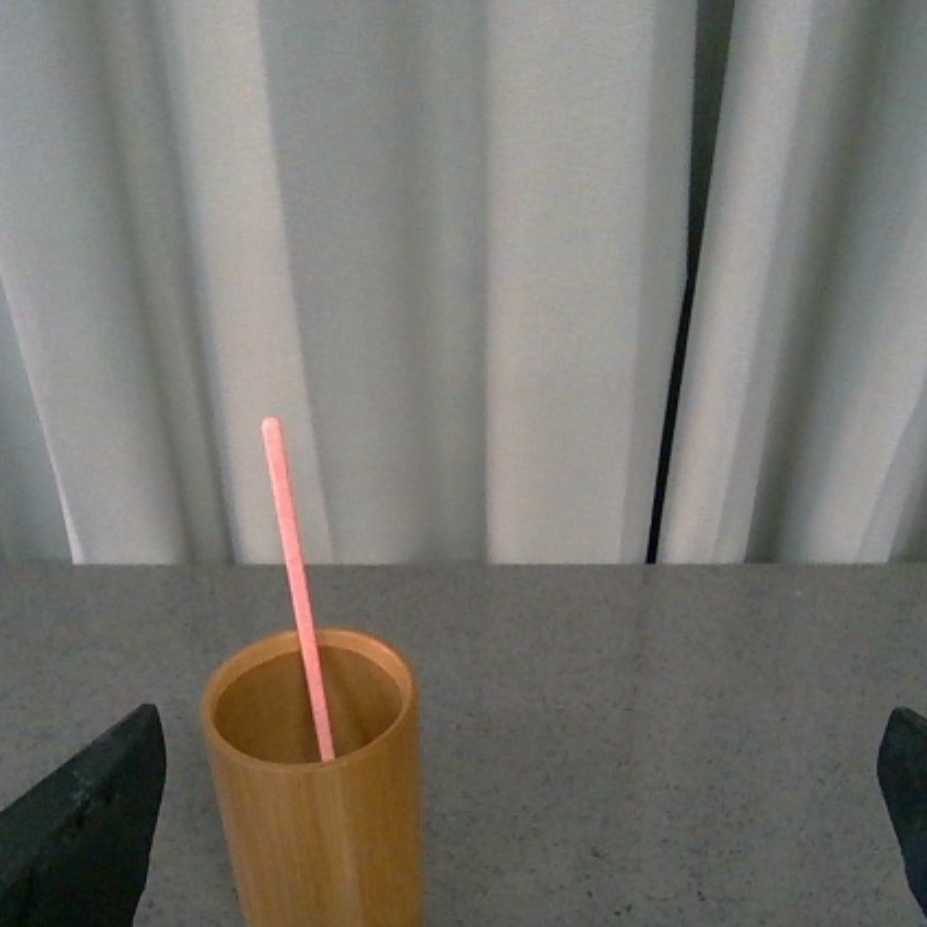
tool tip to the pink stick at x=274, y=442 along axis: 10 in
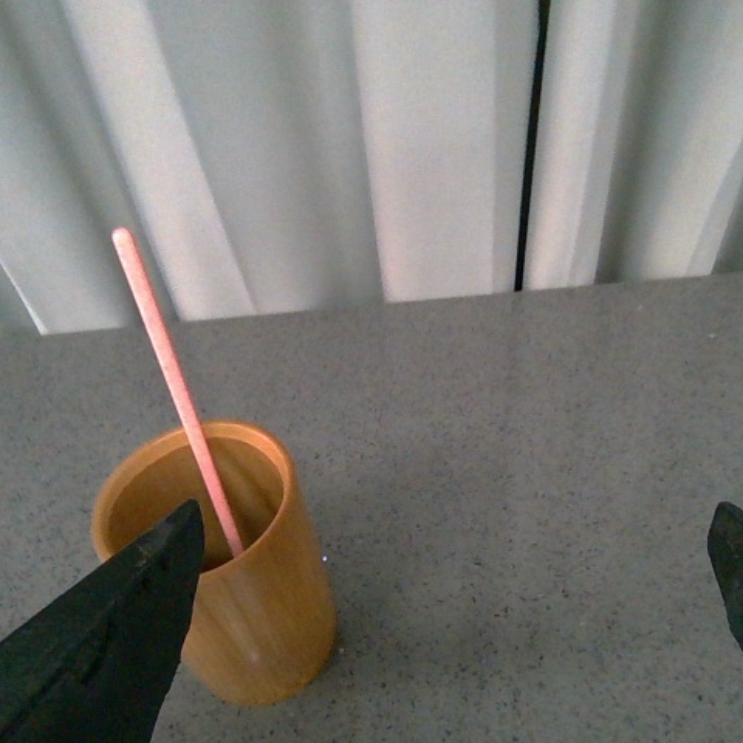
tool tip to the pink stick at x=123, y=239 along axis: 6 in
